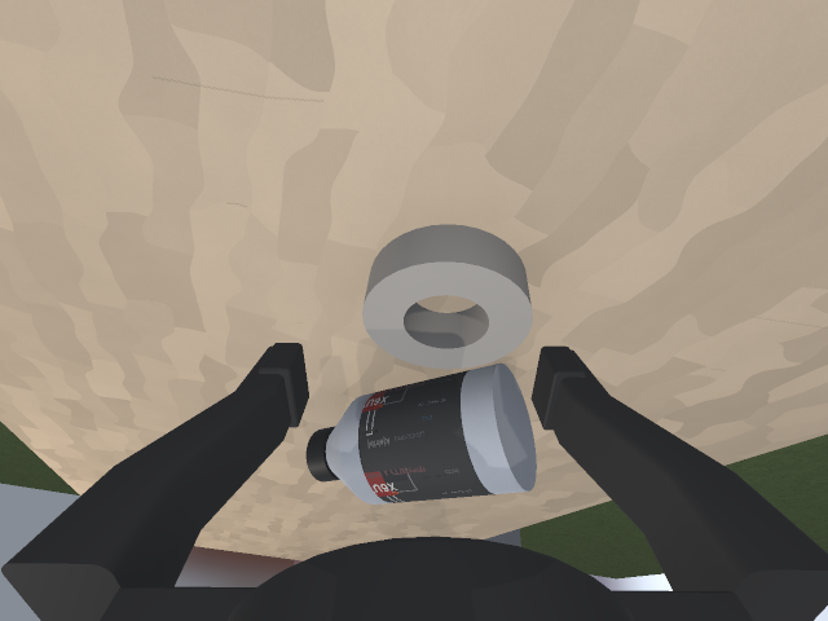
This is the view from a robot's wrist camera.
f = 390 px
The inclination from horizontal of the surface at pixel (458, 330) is 90°.
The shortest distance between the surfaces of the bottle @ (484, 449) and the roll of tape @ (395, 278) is 0.011 m.
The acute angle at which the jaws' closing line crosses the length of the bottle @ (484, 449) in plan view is 31°.
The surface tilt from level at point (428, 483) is 23°.
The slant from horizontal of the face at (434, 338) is 90°.
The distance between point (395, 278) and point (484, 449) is 0.082 m.
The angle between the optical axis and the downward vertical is 50°.
